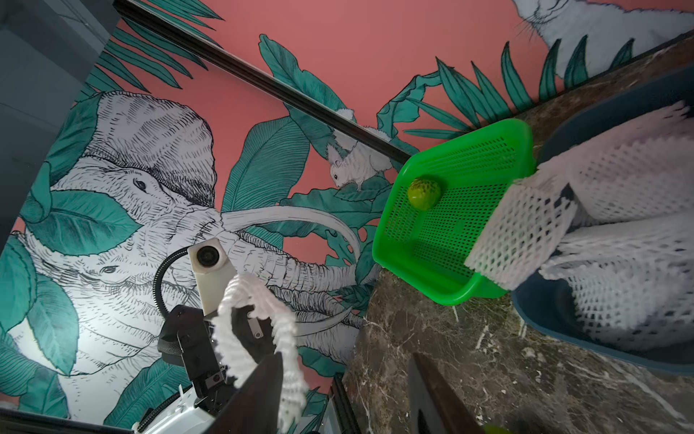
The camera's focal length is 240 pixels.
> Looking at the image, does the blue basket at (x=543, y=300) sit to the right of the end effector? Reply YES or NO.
YES.
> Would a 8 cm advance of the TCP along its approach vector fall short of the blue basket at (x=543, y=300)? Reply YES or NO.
YES.
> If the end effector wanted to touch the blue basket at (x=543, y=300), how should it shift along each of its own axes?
23.1 cm right / 11.4 cm down / 15.5 cm forward.
